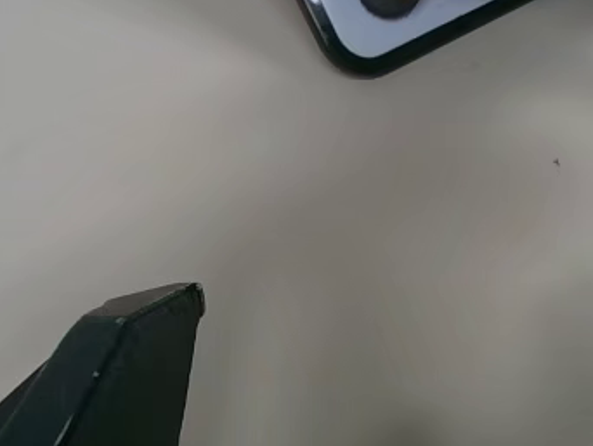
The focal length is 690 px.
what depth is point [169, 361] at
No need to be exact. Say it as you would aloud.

Nine centimetres.

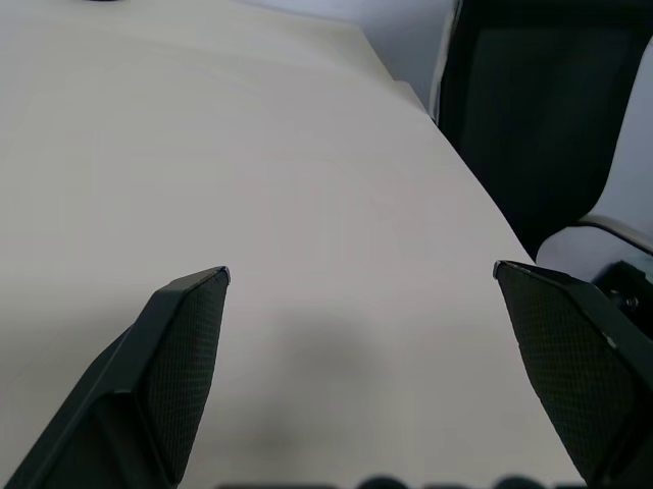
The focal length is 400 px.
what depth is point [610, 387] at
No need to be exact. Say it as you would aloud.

Six centimetres.

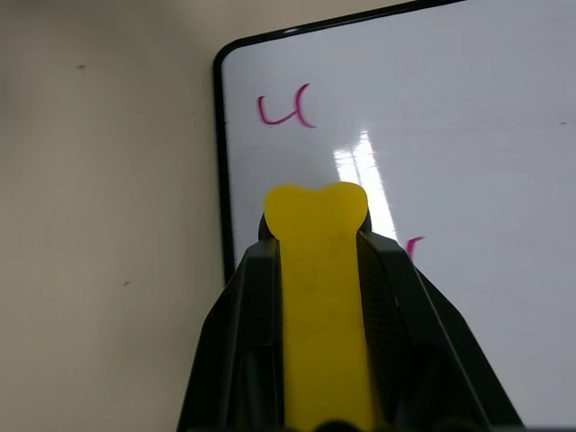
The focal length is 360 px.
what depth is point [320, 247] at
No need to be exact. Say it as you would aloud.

Nine centimetres.

